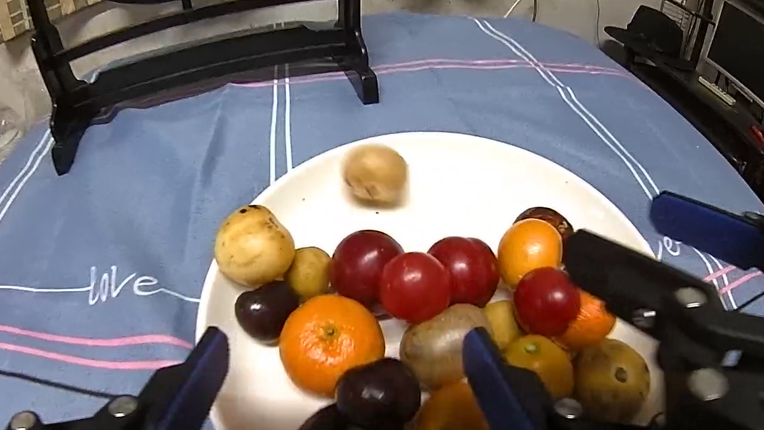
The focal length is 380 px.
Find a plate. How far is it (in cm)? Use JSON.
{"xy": [468, 186], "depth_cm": 24.5}
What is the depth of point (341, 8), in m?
0.362
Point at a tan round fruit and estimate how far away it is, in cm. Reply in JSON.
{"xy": [308, 275], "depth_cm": 18.5}
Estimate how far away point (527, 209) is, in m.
0.211
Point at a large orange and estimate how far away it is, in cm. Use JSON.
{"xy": [332, 333], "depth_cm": 14.6}
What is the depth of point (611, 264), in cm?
8.2
